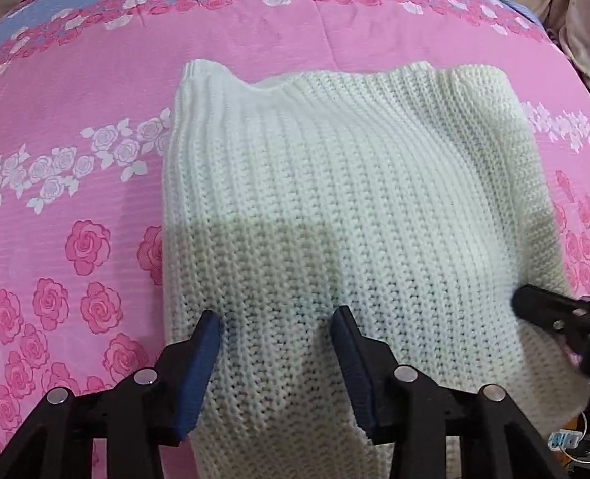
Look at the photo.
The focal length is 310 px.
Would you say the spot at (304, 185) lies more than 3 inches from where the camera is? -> Yep
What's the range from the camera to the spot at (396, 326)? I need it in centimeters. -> 11.9
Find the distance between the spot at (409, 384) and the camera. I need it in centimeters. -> 7.1
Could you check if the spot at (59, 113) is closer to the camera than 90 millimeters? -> Nope
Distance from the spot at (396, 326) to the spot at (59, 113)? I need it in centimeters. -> 29.9
